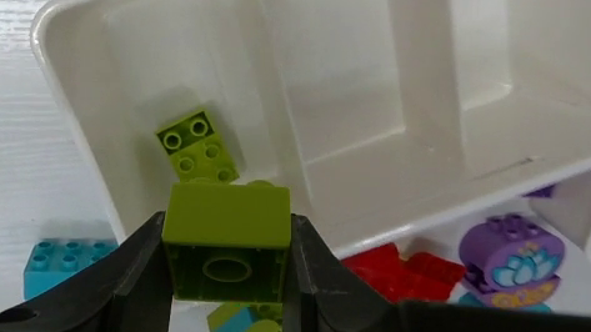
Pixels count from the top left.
the lime-green plastic brick at (224, 232) width, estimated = 1.2 inches
depth at the lime-green plastic brick at (224, 232) = 4.8 inches
